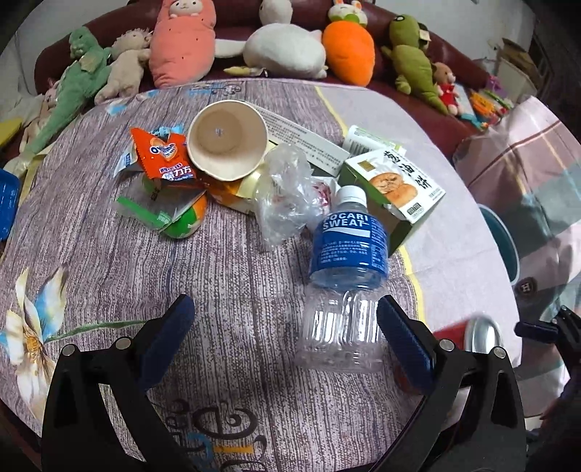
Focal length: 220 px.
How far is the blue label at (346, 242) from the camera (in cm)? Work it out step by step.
Physical size ≈ 5.6 cm
Edges: (313, 242), (386, 244)
Size in pixels = sqrt((386 - 313)^2 + (244 - 242)^2) = 73 px
Depth = focal length * physical size / size in pixels = 220 * 5.6 / 73 = 16.9 cm
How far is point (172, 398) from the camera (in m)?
0.132
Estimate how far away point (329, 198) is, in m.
0.207
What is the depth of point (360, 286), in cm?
15.9
